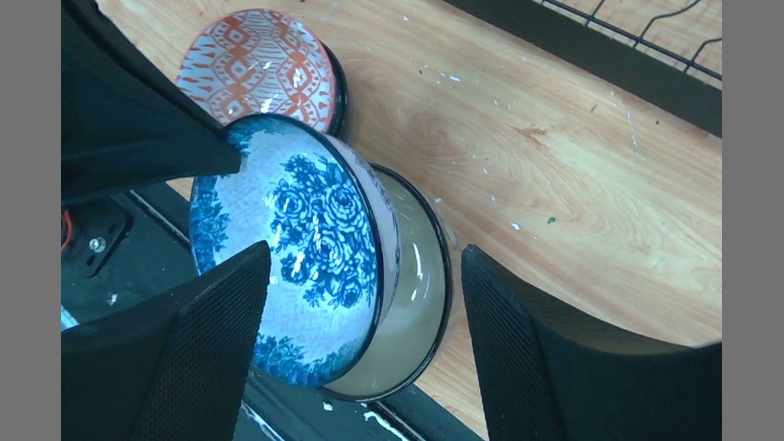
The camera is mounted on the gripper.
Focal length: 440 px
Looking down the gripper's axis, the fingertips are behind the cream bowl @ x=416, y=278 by 3 cm.
